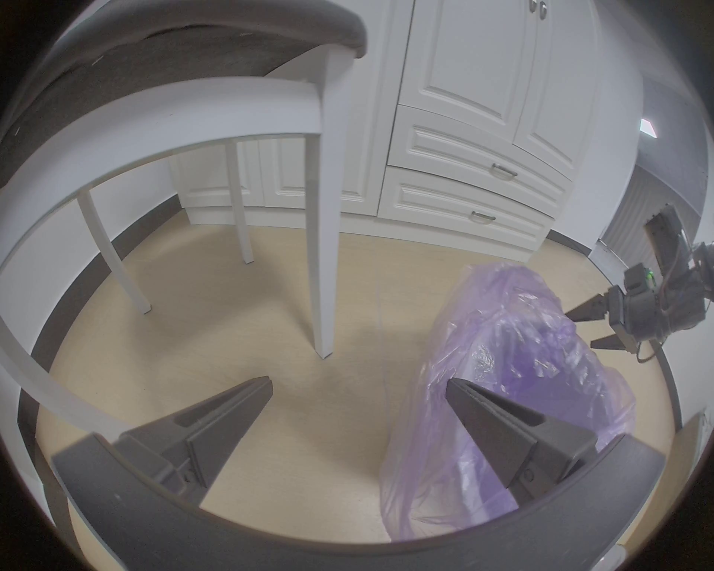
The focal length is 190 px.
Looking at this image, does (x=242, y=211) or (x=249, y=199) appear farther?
(x=249, y=199)

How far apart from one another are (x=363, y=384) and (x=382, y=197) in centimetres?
55.3

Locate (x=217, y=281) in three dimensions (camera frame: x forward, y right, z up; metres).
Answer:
(0.459, -0.383, 0.014)

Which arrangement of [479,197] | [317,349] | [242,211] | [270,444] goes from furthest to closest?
[479,197] → [242,211] → [317,349] → [270,444]

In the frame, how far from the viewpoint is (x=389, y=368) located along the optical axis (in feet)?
1.167

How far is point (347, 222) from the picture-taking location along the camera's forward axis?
0.683 metres

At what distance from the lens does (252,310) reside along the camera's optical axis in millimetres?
412

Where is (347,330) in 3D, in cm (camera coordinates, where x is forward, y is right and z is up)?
(41.2, -2.0, -9.4)

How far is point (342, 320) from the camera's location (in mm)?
429

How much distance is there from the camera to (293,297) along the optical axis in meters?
0.456

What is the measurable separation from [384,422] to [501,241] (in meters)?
0.816

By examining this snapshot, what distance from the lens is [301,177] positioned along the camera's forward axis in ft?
1.831

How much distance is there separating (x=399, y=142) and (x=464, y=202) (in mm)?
306

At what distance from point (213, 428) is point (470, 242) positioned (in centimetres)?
87.8

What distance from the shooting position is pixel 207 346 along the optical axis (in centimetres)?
32.7

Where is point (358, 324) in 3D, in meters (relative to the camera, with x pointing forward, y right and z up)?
(0.426, 0.004, -0.085)

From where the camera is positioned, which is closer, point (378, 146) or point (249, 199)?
point (378, 146)

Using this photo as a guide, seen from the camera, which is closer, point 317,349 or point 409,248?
point 317,349

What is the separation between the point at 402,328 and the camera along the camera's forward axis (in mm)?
431

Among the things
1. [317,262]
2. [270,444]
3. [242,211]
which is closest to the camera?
[317,262]

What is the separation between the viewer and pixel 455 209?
61.3 centimetres

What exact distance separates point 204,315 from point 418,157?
0.720 metres

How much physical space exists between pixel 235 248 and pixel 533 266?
1315 mm
